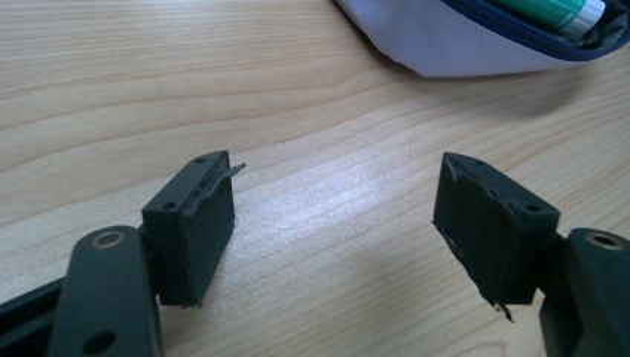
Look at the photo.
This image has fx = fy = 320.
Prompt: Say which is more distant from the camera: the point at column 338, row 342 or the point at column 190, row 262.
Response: the point at column 338, row 342

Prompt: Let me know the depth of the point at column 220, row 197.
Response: 8cm

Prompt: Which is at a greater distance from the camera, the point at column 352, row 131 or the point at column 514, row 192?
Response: the point at column 352, row 131

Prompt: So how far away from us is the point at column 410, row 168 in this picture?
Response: 14cm

